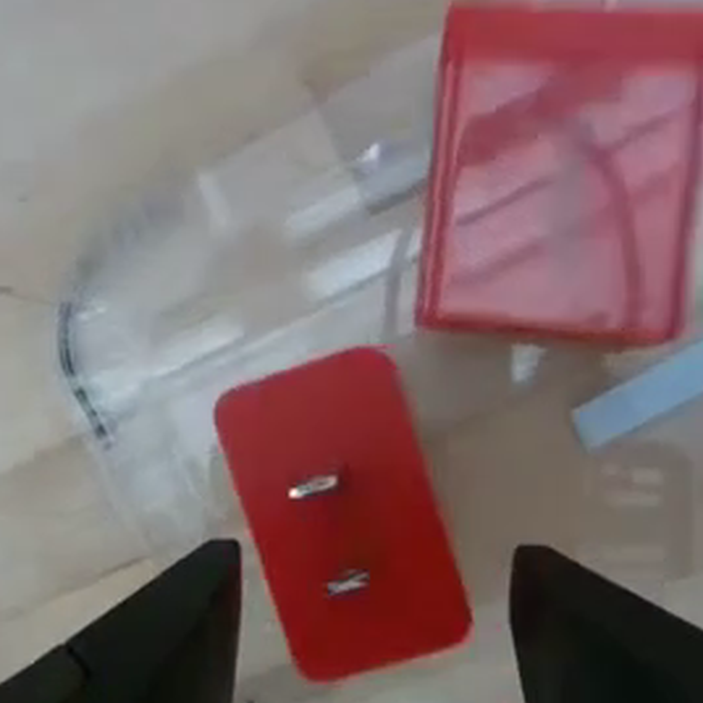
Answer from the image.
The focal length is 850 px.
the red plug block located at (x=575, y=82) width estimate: 4.4 cm
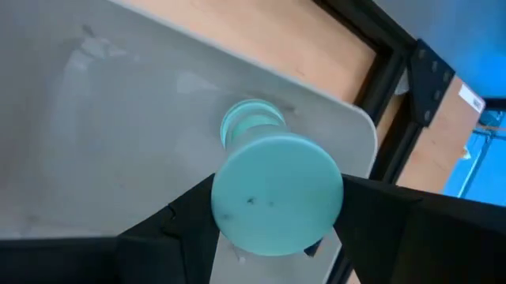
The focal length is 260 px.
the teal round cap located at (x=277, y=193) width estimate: 4.4 cm
